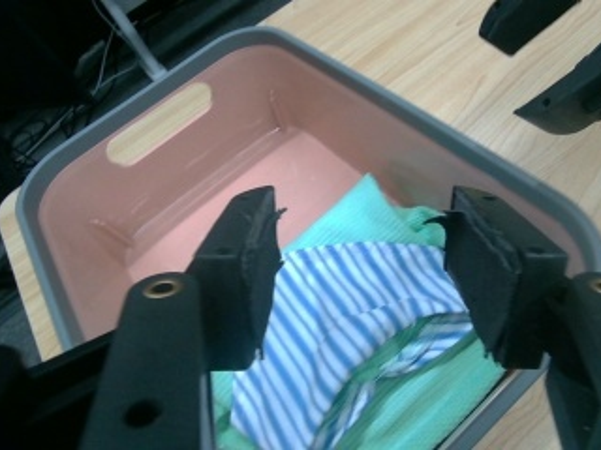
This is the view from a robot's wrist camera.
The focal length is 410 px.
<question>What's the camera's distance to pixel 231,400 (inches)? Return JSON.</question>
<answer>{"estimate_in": 8.4}</answer>
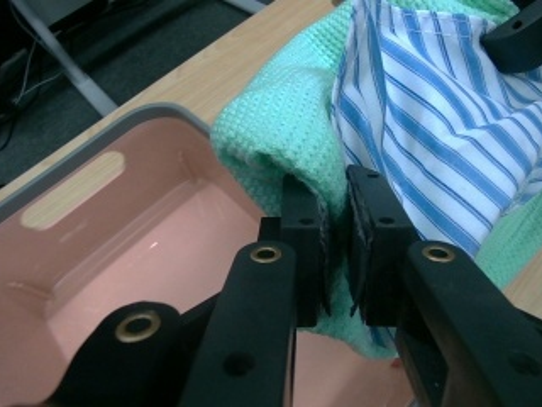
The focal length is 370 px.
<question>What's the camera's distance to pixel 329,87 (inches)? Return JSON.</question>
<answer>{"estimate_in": 4.5}</answer>
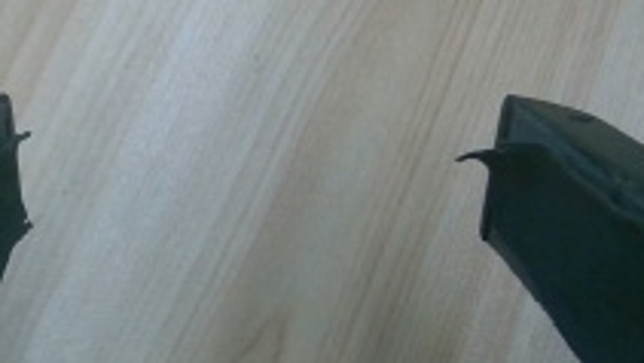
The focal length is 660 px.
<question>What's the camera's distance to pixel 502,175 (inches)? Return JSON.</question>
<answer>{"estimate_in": 4.2}</answer>
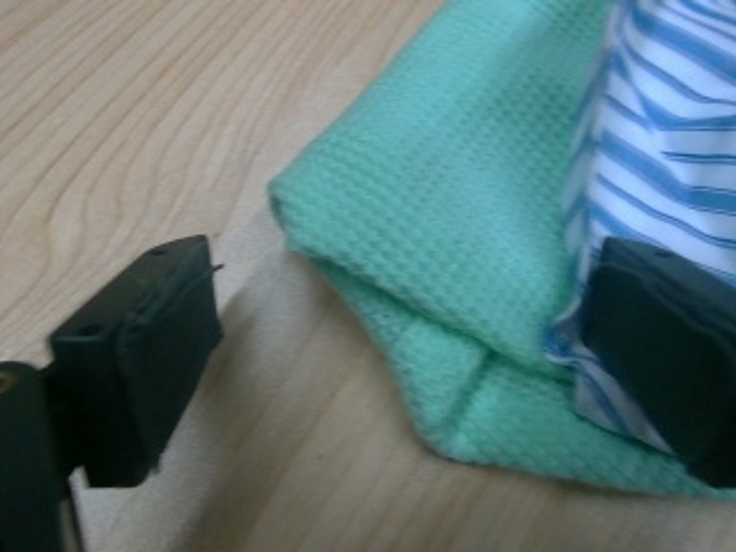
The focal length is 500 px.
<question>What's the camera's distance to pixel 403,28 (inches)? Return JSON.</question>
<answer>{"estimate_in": 5.4}</answer>
